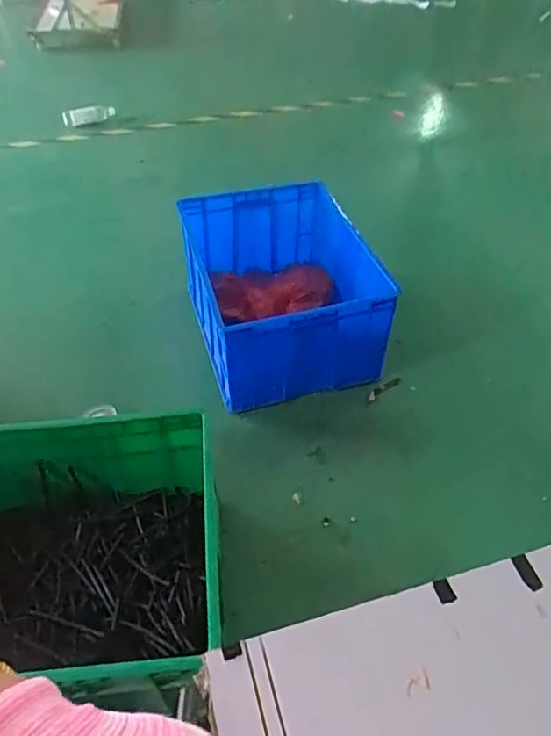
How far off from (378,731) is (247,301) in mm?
1025

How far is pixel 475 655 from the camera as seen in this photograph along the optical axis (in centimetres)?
49.9

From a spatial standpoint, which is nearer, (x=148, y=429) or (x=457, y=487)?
(x=148, y=429)

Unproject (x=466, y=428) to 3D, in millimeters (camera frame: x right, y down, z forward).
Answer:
(413, 130, 1190)

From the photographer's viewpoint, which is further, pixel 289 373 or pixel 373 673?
pixel 289 373

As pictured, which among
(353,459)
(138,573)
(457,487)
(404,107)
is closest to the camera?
(138,573)

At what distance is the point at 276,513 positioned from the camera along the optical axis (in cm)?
109.1

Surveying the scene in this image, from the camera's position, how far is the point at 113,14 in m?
2.290

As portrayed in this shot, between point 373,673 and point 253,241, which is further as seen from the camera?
point 253,241

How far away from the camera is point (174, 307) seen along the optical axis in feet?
4.752

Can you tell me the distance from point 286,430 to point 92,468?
0.444 m

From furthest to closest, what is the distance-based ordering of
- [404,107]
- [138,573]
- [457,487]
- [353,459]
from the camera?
1. [404,107]
2. [353,459]
3. [457,487]
4. [138,573]

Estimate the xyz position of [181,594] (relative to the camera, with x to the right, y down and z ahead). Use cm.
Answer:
(-16.0, 38.4, 93.4)

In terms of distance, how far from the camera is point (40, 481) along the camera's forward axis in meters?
1.049

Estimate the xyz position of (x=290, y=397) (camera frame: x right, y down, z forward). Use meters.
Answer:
(0.037, 0.072, 1.339)

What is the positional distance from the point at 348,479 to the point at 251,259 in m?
0.747

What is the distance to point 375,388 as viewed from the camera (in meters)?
1.323

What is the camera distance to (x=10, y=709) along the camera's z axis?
7.58 inches

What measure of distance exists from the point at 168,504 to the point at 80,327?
2.600 feet

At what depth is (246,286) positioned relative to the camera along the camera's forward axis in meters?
1.405

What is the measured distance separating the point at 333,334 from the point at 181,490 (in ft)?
1.540

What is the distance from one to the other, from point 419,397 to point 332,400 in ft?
0.671

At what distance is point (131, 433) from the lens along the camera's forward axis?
966 mm
